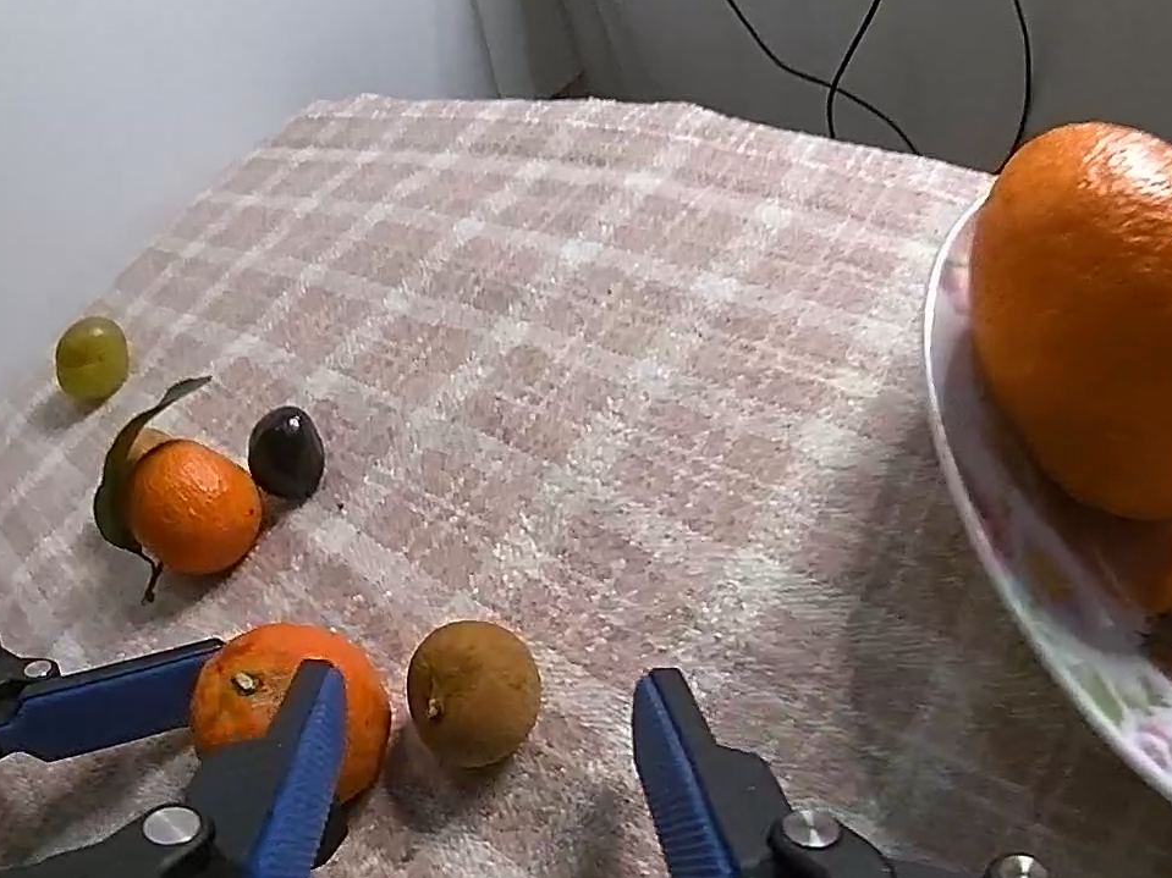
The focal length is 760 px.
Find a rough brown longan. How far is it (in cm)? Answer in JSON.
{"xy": [474, 694], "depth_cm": 12.9}
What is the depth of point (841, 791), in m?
0.116
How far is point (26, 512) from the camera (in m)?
0.250
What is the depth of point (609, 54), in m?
0.557
